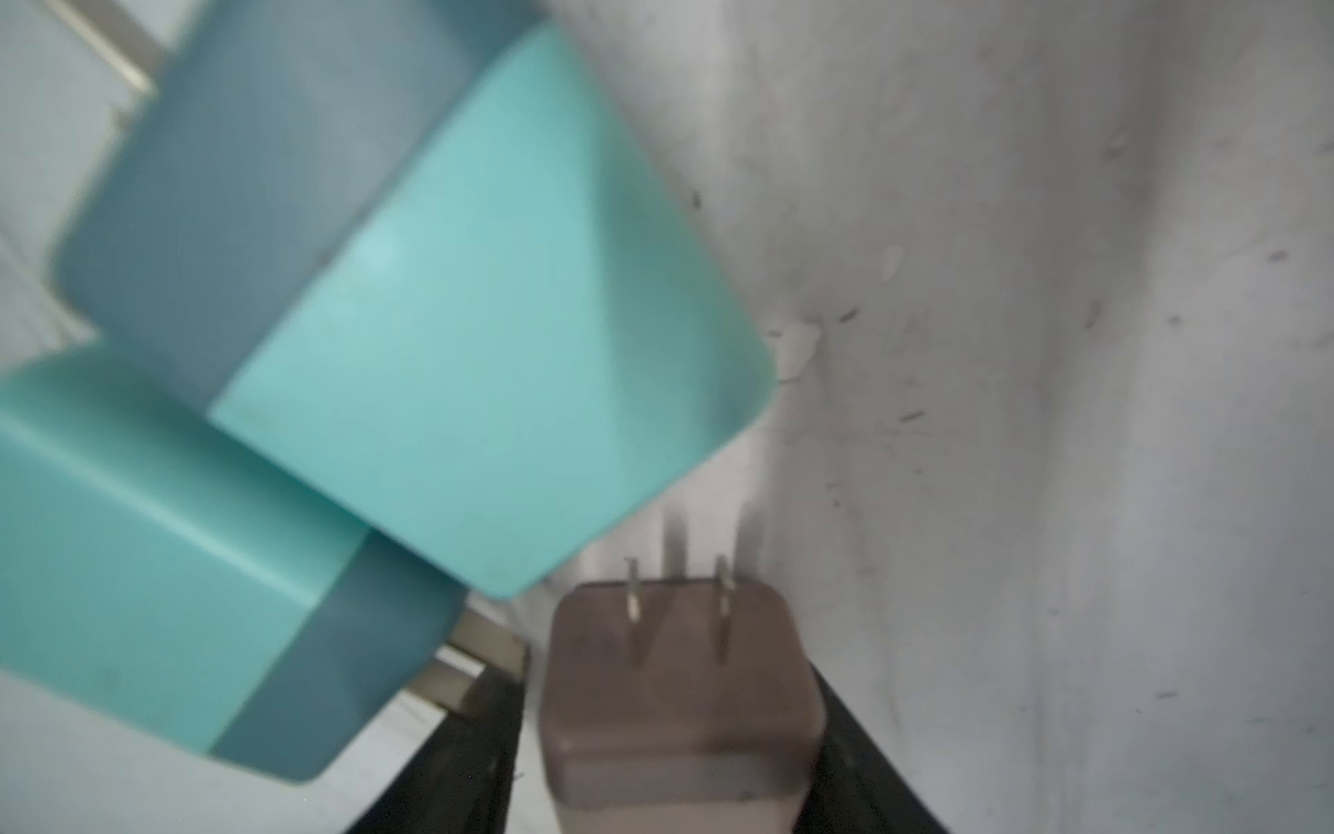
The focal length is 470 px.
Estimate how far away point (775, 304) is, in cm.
6.3
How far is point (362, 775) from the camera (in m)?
0.11
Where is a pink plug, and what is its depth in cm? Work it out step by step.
Location: (679, 693)
Edges: (538, 703), (824, 703)
Size in pixels = 824 − 538 = 286 px
Physical size ≈ 4.1 cm
Distance = focal length × physical size ÷ size in pixels = 470 × 4.1 ÷ 286 = 6.7 cm
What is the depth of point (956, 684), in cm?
10.4
